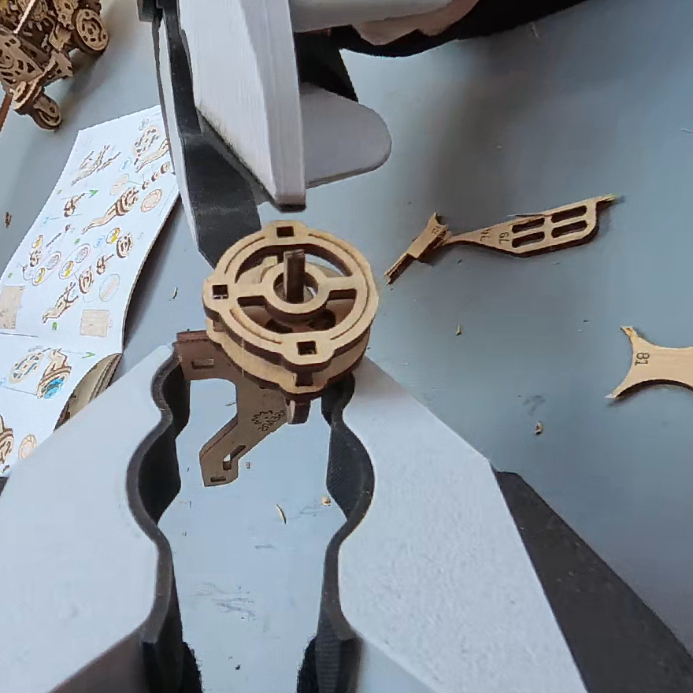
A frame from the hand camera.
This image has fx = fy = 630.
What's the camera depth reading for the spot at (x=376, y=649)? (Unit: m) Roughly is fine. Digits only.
0.07

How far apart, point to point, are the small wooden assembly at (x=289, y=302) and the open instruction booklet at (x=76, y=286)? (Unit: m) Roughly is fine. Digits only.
0.24

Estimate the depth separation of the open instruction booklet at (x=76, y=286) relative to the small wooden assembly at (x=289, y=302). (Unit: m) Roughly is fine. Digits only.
0.20

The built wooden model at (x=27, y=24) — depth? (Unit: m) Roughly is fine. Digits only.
0.40

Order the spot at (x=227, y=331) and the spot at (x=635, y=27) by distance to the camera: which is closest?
spot at (x=227, y=331)

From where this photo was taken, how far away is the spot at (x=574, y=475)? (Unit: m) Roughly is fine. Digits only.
0.16

